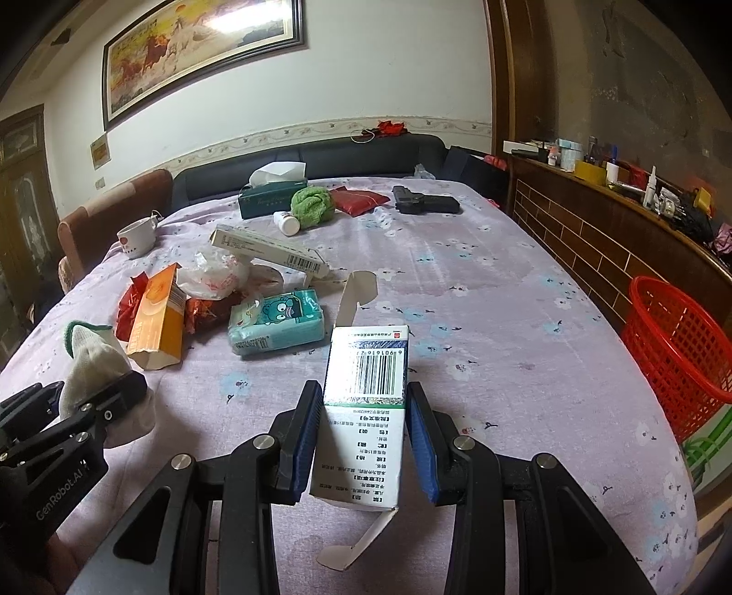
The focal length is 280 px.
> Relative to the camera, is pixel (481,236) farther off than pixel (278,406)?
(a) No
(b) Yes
(b) Yes
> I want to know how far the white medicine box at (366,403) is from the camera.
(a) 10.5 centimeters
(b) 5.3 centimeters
(a) 10.5 centimeters
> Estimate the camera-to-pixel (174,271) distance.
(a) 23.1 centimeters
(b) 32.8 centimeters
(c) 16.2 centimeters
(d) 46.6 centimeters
(a) 23.1 centimeters
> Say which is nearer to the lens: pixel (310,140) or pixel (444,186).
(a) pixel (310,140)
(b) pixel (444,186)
(b) pixel (444,186)
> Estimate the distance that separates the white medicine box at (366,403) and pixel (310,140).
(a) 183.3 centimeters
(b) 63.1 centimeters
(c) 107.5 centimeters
(a) 183.3 centimeters
